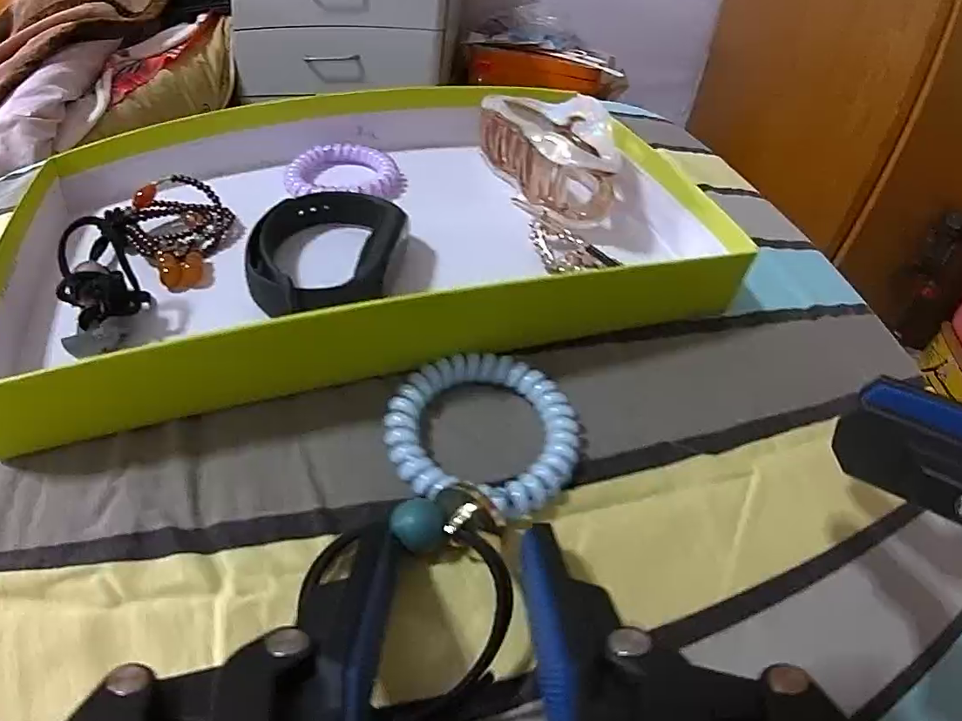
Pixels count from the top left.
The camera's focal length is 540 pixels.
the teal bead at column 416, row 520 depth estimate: 12.1 cm
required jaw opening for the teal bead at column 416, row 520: 1.3 cm
